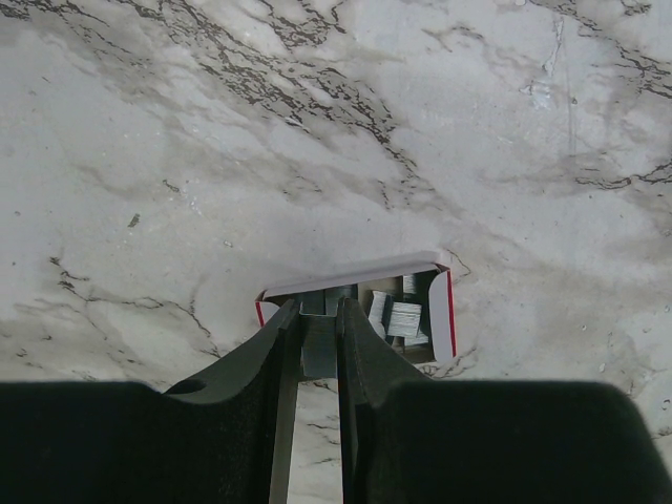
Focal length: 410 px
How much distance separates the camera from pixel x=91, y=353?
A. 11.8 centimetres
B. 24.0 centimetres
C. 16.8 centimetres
C
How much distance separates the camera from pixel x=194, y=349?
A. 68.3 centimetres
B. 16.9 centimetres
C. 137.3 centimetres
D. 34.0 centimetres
B
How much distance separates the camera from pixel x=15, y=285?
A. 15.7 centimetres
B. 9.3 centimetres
A
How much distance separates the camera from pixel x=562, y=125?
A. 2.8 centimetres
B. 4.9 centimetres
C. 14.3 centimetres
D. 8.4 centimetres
C
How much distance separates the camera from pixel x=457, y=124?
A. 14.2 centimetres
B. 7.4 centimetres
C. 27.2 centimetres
A
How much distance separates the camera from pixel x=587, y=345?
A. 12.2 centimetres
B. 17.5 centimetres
B
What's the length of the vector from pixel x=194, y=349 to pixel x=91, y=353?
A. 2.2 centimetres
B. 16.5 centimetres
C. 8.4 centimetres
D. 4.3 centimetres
D
